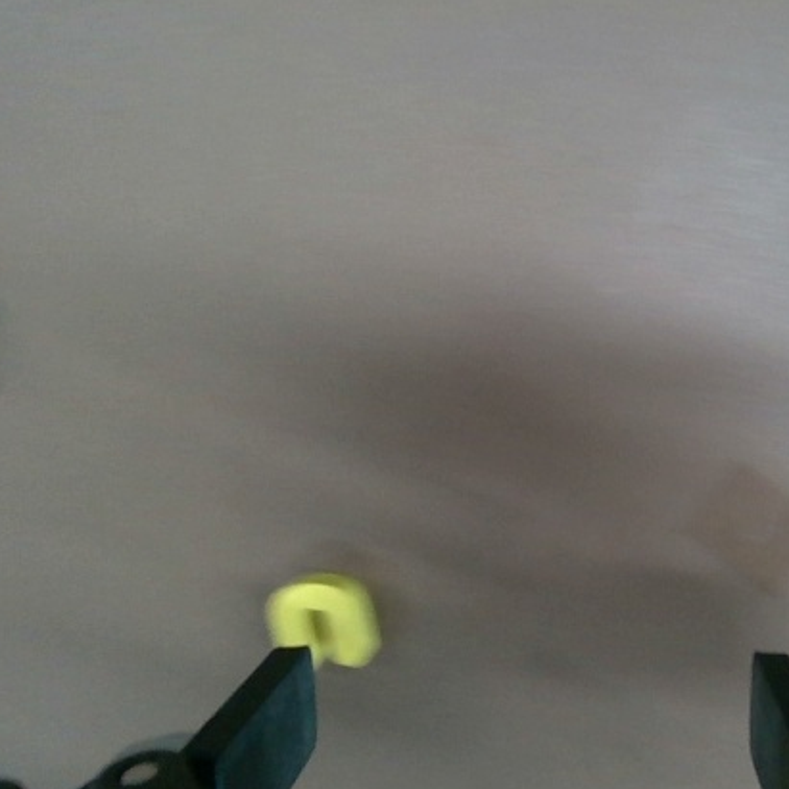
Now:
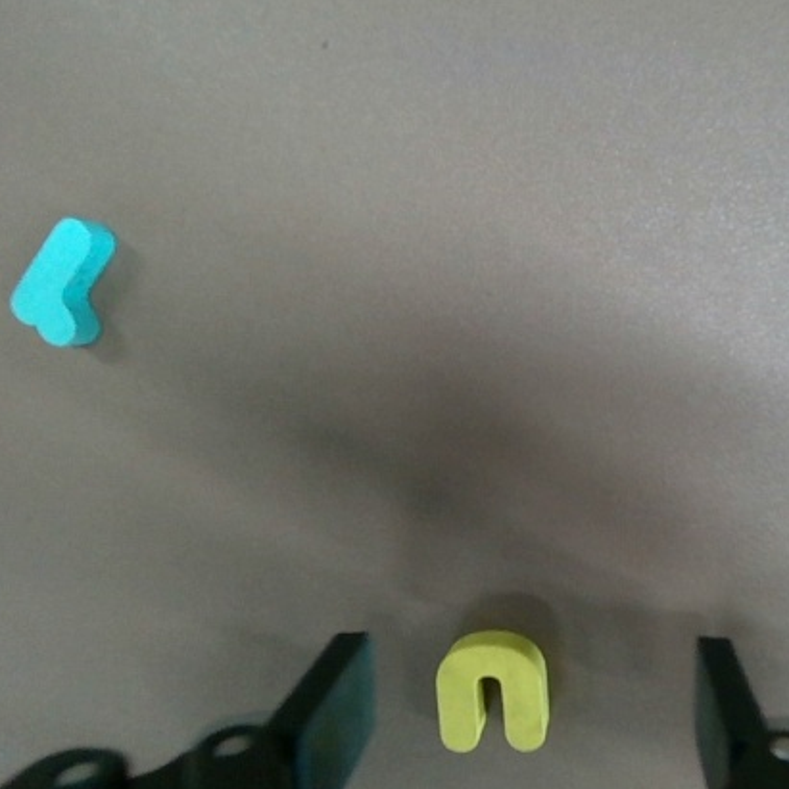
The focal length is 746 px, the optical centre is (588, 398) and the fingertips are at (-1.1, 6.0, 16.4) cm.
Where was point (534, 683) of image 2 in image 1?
[349, 610]
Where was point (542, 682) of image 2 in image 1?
[363, 611]
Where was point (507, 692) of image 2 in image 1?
[330, 619]
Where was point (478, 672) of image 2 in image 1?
[305, 606]
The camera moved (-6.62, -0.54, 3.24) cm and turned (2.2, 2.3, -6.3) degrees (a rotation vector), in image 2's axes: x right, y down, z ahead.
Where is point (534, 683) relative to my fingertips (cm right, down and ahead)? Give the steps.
Match in image 1: (349, 610)
Lens distortion: small
Corrected for the turn = (349, 610) rotated by (-2.2, -2.3, 6.3) degrees = (289, 615)
Disparity in x = 289 - 534 = -245 px
Pixels from centre = 289 - 588 = -299 px
Depth = (focal length × move right - pixels from centre × move ahead) / disparity = (746 × (-6.62) - (-299) × 3.24) / (-245) = (-4938.52 - (-968.76)) / (-245) = -3969.76 / (-245) = 16.2 cm
Right of the camera = (x - centre x) × depth / focal length = (534 - 588) × 16.2 / 746 = -1.2 cm
Down from the camera = (y - centre y) × depth / focal length = (683 - 398) × 16.2 / 746 = 6.2 cm
Offset = (right, down, depth) - fingertips = (-1.2, 6.2, 16.2) - (-1.1, 6.0, 16.4) = (-0.1, 0.2, -0.2) cm
Between the fingers? yes
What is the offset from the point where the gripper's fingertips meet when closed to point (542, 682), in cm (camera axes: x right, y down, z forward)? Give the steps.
Match in image 1: (363, 611)
Lens distortion: small
Corrected for the turn = (363, 611) rotated by (-2.2, -2.3, 6.3) degrees = (303, 617)
Disparity in x = 303 - 542 = -239 px
Pixels from centre = 303 - 588 = -285 px
Depth = (focal length × move right - pixels from centre × move ahead) / disparity = (746 × (-6.62) - (-285) × 3.24) / (-239) = (-4938.52 - (-923.4)) / (-239) = -4015.12 / (-239) = 16.8 cm
Right of the camera = (x - centre x) × depth / focal length = (542 - 588) × 16.8 / 746 = -1.0 cm
Down from the camera = (y - centre y) × depth / focal length = (682 - 398) × 16.8 / 746 = 6.4 cm
Offset = (right, down, depth) - fingertips = (-1.0, 6.4, 16.8) - (-1.1, 6.0, 16.4) = (0.1, 0.4, 0.4) cm
Between the fingers? yes
